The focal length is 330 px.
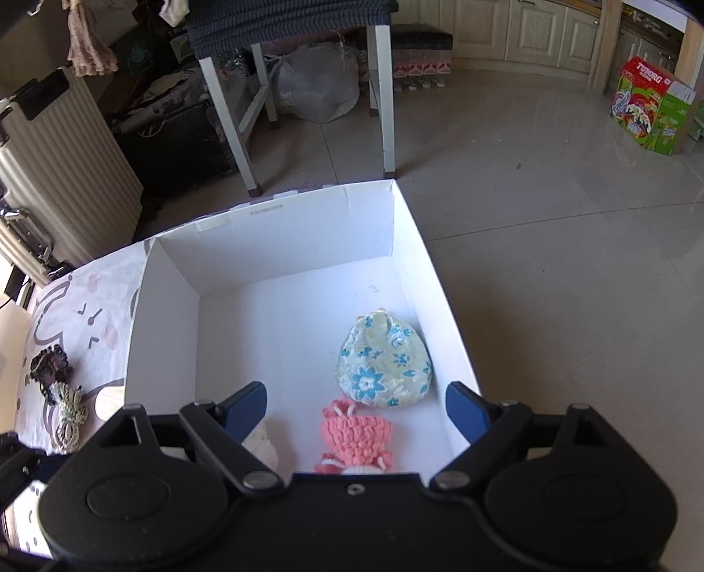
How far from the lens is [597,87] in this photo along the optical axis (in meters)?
1.090

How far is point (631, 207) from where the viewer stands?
0.652 metres

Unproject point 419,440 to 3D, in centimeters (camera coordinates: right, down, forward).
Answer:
(5.6, 12.6, 28.5)

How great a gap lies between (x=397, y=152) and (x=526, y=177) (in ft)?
1.129

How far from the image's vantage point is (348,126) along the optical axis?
89.3 centimetres

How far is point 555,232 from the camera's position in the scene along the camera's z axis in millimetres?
619

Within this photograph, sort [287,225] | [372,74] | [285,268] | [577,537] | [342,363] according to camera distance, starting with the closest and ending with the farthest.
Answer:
[577,537], [342,363], [287,225], [285,268], [372,74]

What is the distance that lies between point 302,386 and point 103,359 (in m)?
0.306

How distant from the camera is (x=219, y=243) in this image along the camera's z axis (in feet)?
1.069

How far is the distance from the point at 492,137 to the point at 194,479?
1.028 meters

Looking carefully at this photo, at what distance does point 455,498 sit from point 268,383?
0.983 ft

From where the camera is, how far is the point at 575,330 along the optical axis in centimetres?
50.1

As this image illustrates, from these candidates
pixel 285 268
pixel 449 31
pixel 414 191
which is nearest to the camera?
pixel 285 268

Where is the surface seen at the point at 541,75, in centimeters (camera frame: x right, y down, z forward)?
(91.4, -115.2, 115.0)

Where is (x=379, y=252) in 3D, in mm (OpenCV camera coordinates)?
(24, -63, 392)

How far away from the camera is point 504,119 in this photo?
2.884 feet

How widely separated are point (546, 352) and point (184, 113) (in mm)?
941

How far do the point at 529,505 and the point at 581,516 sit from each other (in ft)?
0.034

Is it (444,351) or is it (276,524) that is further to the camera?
(444,351)

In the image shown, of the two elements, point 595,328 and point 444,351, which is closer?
point 444,351

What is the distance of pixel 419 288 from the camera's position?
11.77 inches

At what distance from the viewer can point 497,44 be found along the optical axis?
1.023 metres

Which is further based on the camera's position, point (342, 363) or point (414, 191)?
point (414, 191)
